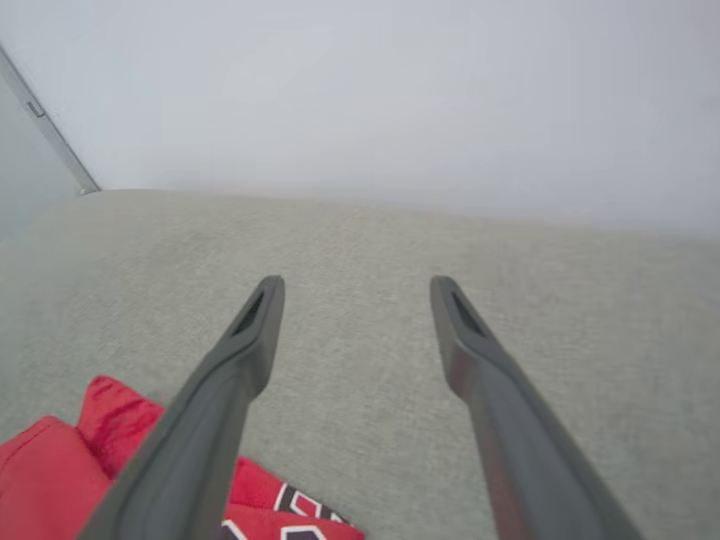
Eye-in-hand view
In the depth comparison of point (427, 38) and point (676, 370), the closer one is point (676, 370).
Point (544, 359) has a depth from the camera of 24.7 centimeters.
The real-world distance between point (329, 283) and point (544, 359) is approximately 17.8 centimeters.
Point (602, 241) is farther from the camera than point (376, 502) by 14.0 centimeters.
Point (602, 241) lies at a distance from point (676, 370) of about 14.2 centimeters.
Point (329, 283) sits 32.9 centimeters from the camera.
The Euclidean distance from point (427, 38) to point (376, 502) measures 48.3 centimeters.
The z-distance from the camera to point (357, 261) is 34.8 centimeters.
